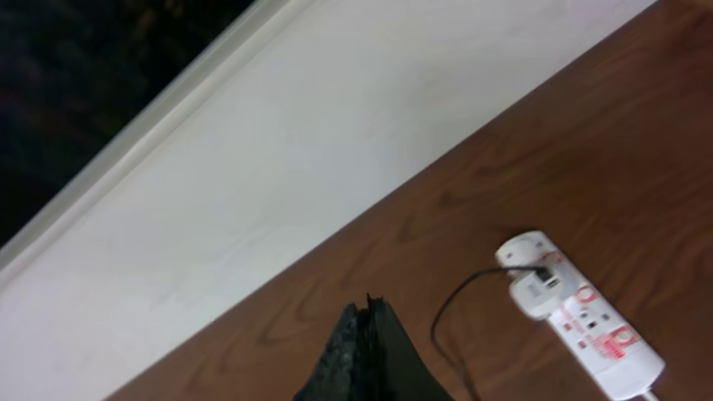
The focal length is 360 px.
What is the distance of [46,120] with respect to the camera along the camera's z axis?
93.4cm

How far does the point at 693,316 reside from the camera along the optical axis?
383 millimetres

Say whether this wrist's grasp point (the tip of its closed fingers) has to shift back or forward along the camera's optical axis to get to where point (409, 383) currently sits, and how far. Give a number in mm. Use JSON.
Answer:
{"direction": "back", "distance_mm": 38}

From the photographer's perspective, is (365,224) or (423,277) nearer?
(423,277)

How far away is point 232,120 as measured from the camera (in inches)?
18.19

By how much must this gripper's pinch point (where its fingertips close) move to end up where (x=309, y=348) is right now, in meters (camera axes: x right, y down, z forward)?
(-0.074, 0.221, 0.523)

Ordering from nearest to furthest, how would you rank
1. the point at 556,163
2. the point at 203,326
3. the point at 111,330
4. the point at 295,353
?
1. the point at 556,163
2. the point at 295,353
3. the point at 111,330
4. the point at 203,326

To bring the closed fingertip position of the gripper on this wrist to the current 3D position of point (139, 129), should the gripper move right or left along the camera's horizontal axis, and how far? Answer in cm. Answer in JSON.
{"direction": "left", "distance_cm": 26.3}

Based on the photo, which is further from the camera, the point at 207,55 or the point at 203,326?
the point at 203,326

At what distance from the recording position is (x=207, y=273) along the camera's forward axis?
65.7cm

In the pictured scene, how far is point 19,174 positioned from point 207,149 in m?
0.805

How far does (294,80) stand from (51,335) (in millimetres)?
631

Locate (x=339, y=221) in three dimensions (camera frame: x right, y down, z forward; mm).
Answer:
(-25, 42, 677)

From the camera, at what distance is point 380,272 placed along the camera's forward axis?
61.0 cm

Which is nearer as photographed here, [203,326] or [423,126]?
[423,126]

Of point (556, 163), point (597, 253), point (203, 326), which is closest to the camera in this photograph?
point (597, 253)

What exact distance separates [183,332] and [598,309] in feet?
2.469

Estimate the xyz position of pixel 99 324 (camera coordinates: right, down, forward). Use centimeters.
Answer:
(-46.4, 23.1, 65.6)

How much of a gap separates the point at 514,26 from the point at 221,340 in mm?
762

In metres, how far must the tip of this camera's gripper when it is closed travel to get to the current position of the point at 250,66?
0.398

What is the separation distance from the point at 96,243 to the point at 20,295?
15.6cm

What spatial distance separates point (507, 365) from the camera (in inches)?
17.84

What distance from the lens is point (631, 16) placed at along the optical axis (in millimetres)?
563

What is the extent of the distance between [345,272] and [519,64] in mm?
444

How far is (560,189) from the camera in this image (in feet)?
1.685

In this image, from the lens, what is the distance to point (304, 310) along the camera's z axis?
2.158 feet

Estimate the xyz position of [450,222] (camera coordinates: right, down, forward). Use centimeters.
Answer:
(15.7, 3.8, 58.2)
